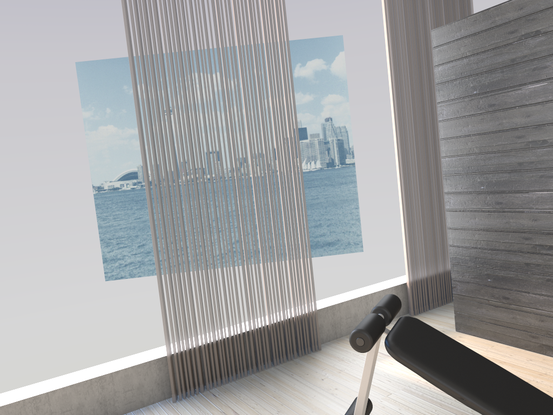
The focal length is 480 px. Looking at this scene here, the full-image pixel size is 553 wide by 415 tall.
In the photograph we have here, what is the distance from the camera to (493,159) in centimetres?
304

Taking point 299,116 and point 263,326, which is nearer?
point 263,326

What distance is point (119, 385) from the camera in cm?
274

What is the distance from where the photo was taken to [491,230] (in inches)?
123

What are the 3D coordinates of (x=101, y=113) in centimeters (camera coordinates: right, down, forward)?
(-1163, -625, 3177)

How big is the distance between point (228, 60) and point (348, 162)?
30149mm

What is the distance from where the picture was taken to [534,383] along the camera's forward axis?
102 inches

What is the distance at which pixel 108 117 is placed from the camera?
104ft

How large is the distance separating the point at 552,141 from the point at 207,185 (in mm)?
2015

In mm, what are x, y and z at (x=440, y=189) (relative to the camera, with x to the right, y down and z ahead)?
(1403, -154, 4087)

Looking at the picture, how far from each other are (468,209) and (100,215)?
1256 inches

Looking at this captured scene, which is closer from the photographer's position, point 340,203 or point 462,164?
point 462,164

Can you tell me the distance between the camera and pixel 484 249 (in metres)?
3.19

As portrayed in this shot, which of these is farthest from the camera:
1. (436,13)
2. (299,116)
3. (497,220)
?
(299,116)

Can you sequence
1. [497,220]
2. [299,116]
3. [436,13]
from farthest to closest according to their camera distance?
1. [299,116]
2. [436,13]
3. [497,220]

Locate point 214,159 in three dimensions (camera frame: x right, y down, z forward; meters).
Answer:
(-0.38, -0.29, 2.95)

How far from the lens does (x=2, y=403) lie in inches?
96.7

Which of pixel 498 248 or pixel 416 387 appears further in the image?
pixel 498 248

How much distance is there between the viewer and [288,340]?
10.7 ft

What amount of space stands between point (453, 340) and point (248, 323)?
1571mm

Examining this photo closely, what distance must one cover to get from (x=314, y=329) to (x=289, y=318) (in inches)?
7.6

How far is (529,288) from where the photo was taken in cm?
295

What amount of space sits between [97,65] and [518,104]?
32.8 meters
